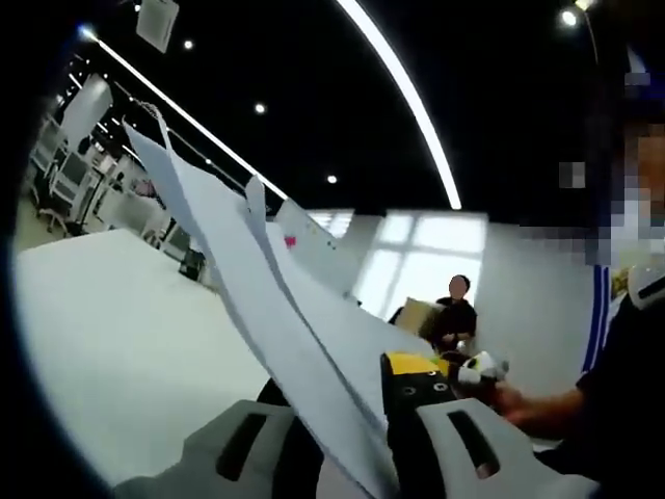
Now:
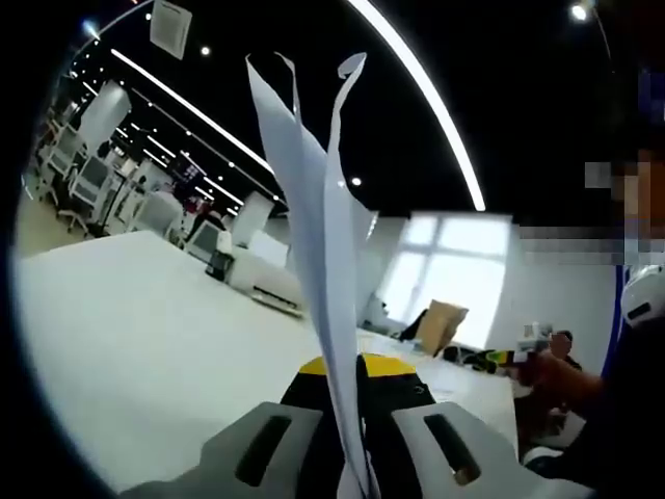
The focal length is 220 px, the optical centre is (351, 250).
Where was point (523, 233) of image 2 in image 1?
[500, 232]
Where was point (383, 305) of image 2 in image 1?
[359, 303]
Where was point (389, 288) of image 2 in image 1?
[363, 286]
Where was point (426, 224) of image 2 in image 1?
[401, 222]
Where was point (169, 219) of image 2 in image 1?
[146, 218]
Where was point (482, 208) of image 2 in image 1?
[458, 206]
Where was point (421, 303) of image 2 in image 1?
[396, 301]
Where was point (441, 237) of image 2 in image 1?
[416, 235]
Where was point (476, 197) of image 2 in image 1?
[452, 195]
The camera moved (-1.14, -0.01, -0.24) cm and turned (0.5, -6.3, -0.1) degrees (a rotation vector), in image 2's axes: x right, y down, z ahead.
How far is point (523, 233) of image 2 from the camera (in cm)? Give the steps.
Same point in image 1: (500, 232)
Lens distortion: too large to triangulate
Depth by eye: about 224.2 cm
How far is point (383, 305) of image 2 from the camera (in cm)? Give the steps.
Same point in image 1: (359, 303)
Lens distortion: small
Without the rotation = (359, 303) rotated by (-0.5, 6.3, 0.1) degrees = (383, 306)
Parallax in y = 306 - 305 = 1 px, too small to triangulate
Depth by eye: about 276.9 cm
